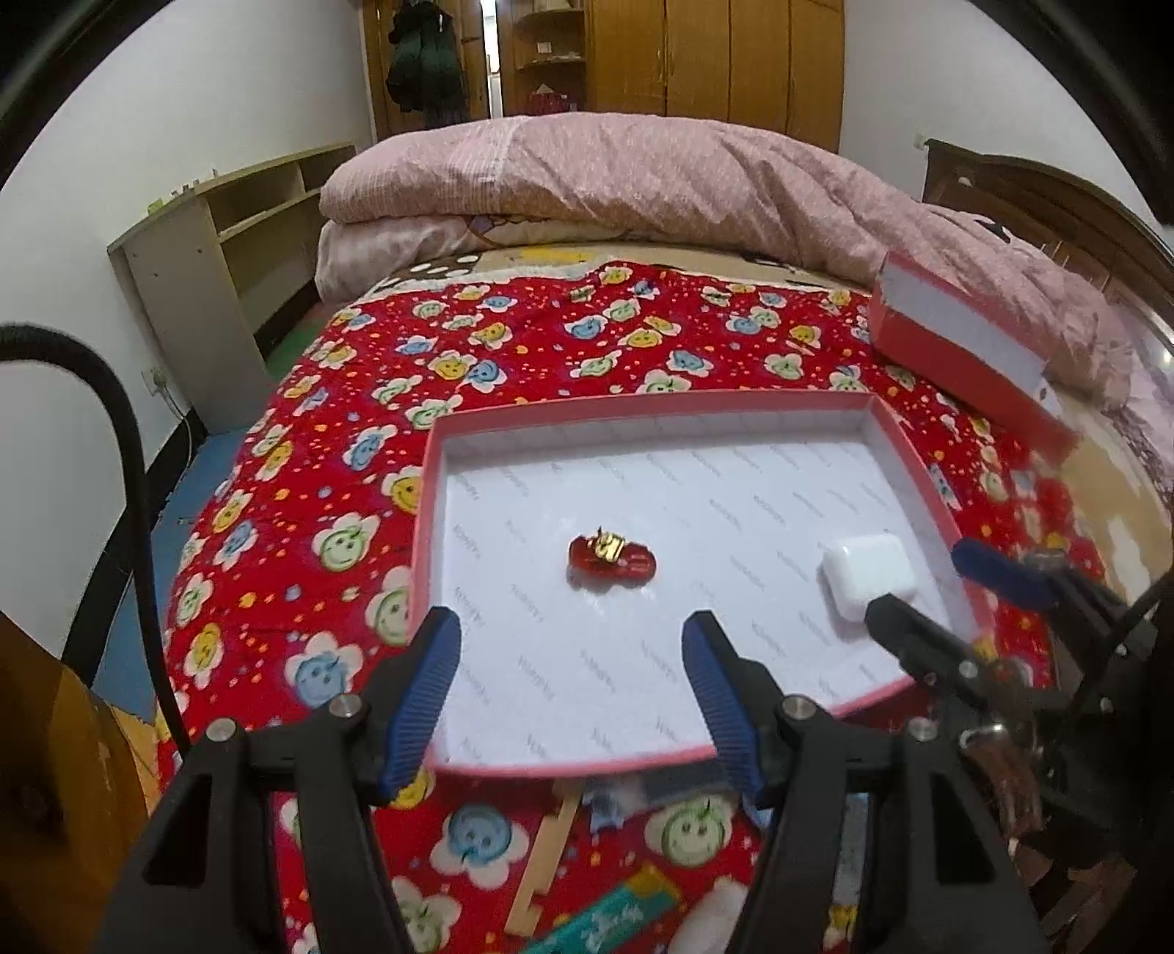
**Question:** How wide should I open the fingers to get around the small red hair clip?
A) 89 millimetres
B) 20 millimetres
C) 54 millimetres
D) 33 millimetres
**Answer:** B)

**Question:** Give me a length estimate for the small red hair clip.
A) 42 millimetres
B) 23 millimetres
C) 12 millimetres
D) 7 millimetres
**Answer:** A)

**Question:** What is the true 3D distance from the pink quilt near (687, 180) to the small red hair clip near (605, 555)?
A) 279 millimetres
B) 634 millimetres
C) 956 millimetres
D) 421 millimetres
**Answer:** B)

